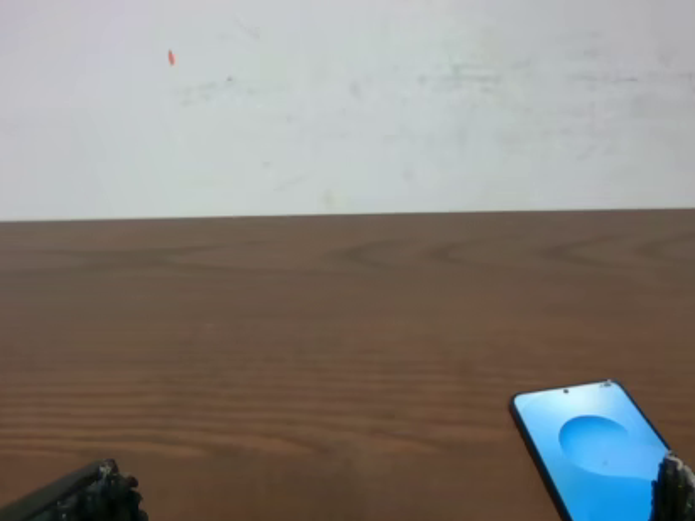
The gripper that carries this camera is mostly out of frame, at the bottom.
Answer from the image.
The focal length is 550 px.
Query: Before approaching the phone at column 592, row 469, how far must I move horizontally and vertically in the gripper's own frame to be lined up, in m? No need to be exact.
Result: Shift 0.11 m right and 0.14 m down.
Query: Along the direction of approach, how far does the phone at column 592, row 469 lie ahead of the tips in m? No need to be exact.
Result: About 0.16 m.
